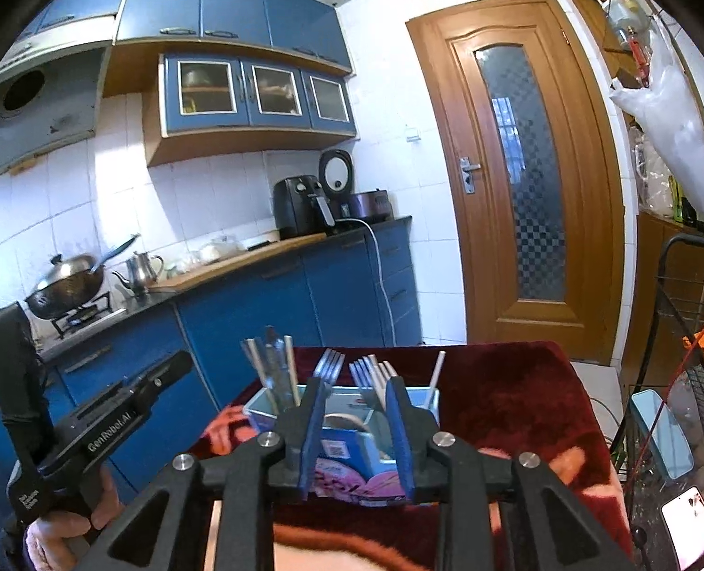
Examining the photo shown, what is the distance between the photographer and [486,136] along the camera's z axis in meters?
1.123

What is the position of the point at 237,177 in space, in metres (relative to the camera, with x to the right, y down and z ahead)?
(-0.573, -0.559, 1.313)

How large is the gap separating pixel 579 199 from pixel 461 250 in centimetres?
67.0

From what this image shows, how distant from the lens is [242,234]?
1353 mm

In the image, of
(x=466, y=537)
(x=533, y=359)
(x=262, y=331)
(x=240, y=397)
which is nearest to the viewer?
(x=466, y=537)

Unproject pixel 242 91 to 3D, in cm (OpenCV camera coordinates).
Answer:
(-46.0, -83.9, 96.4)

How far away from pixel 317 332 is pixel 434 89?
1.303 m

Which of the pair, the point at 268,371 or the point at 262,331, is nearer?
the point at 268,371

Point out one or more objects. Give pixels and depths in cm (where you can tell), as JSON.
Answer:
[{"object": "white fork", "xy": [381, 369], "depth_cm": 26.2}, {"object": "red blanket", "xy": [508, 390], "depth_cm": 35.3}, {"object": "lit phone", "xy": [692, 527]}, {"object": "wire rack", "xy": [692, 343]}, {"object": "light blue utensil holder", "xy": [343, 449], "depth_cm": 21.4}]

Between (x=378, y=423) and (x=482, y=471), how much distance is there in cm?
22.8

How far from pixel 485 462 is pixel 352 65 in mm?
1926

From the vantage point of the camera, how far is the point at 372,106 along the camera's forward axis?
1.431 metres

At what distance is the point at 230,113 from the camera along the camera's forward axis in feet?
3.079

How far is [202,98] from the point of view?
844mm

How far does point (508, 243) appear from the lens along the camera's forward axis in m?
1.237

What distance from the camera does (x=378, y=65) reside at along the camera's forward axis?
1.300 metres

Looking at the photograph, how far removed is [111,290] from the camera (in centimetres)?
84.5

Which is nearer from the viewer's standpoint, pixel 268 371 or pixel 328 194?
pixel 268 371
